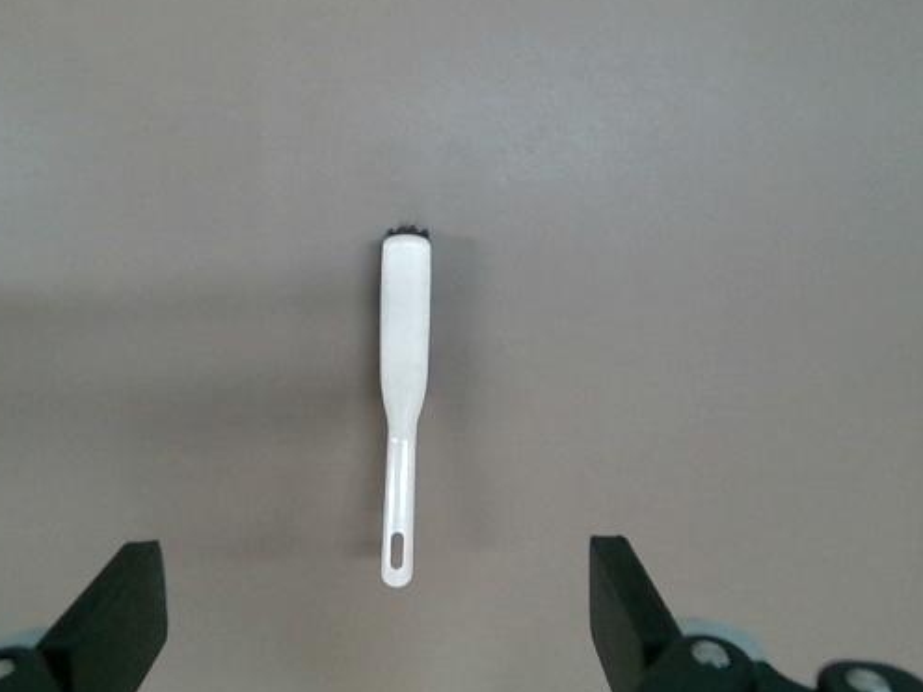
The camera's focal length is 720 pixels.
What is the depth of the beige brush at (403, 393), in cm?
57.6
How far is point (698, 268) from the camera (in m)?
0.608
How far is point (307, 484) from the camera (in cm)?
63.7
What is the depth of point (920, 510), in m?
0.634
